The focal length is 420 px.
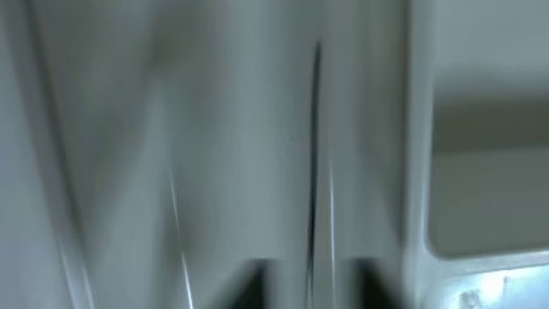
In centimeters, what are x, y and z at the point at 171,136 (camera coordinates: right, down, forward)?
(-3.4, -0.6, 14.6)

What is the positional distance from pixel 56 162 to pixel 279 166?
0.07 metres

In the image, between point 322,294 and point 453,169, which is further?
point 322,294

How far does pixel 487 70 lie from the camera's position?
135 millimetres

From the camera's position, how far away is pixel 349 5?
0.13 m

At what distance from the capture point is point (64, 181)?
14.8cm

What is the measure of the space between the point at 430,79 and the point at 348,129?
0.105 ft

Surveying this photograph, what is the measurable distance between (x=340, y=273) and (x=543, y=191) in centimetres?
8.3

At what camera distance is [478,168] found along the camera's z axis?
14.7 centimetres

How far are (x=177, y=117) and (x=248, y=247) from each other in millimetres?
54

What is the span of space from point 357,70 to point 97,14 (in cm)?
8.2

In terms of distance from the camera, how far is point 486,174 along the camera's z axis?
5.84 inches

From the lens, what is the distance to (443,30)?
0.13 meters

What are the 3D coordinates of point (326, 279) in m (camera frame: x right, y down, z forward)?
(0.021, 0.049, 0.166)

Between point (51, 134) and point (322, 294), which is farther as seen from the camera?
point (322, 294)

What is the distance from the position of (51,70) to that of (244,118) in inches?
2.41

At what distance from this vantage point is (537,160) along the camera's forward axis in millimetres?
146

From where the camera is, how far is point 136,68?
0.14 metres

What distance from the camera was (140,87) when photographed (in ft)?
0.46

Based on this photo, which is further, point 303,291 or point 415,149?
point 303,291

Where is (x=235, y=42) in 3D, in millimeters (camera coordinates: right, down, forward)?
(-12, -36, 135)
